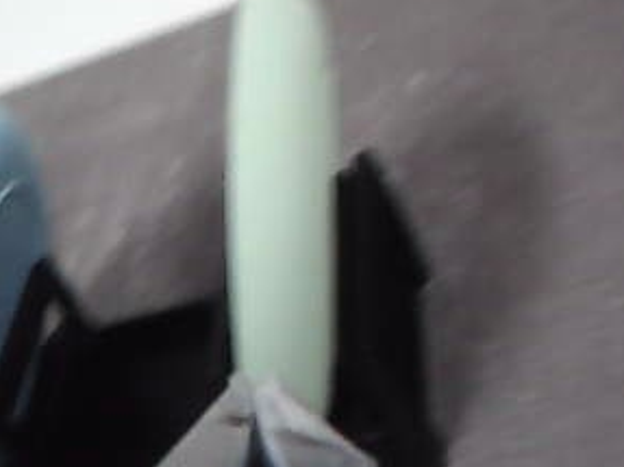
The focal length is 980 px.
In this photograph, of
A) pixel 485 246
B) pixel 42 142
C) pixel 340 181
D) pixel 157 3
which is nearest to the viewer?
pixel 340 181

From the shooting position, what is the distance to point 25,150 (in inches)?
17.80

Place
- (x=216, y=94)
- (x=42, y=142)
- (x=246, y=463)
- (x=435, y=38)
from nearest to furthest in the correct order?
(x=246, y=463) → (x=435, y=38) → (x=216, y=94) → (x=42, y=142)

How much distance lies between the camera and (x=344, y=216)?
0.400 m

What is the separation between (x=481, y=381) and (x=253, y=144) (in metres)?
0.178

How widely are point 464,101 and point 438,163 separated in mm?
52

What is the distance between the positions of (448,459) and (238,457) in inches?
12.00

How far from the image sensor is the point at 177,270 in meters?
0.561

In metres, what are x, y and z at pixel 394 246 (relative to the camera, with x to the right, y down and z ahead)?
(0.036, 0.006, 0.436)

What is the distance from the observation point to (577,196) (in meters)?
0.473

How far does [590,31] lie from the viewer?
561 mm

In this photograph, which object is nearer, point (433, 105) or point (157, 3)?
point (433, 105)

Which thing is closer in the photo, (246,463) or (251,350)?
(246,463)

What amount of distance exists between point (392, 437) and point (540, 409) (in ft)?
0.200

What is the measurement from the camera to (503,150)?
0.518 m

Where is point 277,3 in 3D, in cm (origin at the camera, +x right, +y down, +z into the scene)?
(-1.2, -7.8, 32.8)

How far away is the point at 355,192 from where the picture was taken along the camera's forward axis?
41.1cm

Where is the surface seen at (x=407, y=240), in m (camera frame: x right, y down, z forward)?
(0.044, 0.003, 0.459)

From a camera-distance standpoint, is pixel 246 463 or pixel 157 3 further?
pixel 157 3

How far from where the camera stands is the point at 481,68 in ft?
1.901

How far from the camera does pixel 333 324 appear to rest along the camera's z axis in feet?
1.141

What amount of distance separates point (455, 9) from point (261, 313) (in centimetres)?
39.3

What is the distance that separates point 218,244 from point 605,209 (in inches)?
8.47
